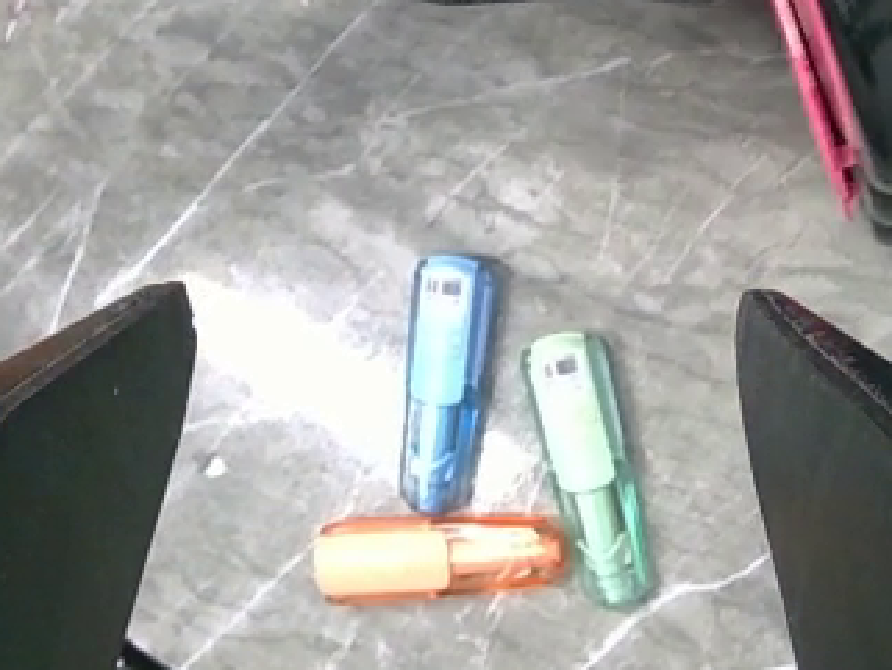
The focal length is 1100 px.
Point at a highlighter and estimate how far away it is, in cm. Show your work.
Position in the image: (571, 379)
Edge pixels: (557, 333), (628, 605)
Apparent span = √((628 − 557)² + (605 − 333)²) = 281 px
Physical span ≈ 8.6 cm
Distance from the camera = focal length × physical span / apparent span = 1100 × 8.6 / 281 = 33.7 cm
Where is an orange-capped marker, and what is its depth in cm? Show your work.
Position in the image: (373, 560)
Edge pixels: (315, 562), (565, 556)
Apparent span = √((565 − 315)² + (562 − 556)²) = 250 px
Physical span ≈ 8.6 cm
Distance from the camera = focal length × physical span / apparent span = 1100 × 8.6 / 250 = 37.8 cm
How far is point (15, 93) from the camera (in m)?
0.455
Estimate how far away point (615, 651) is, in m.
0.343
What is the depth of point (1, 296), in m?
0.443
